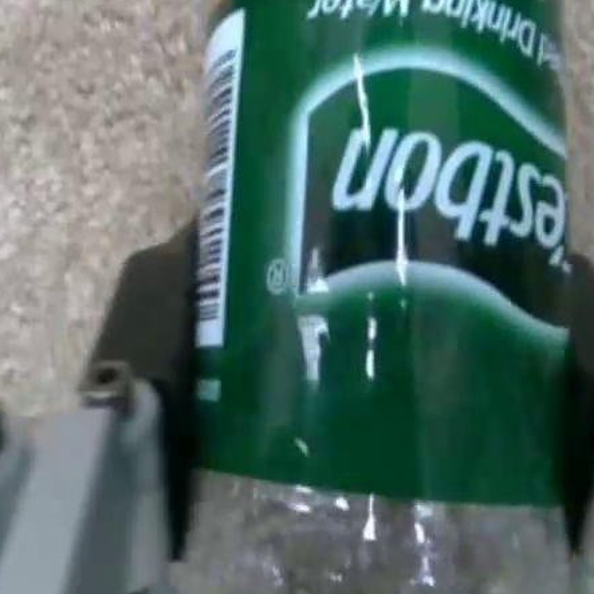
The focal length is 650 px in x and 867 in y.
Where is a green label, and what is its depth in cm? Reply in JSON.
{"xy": [381, 271], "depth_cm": 8.6}
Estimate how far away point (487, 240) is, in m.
0.088
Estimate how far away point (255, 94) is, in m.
0.096
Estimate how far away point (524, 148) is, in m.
0.092
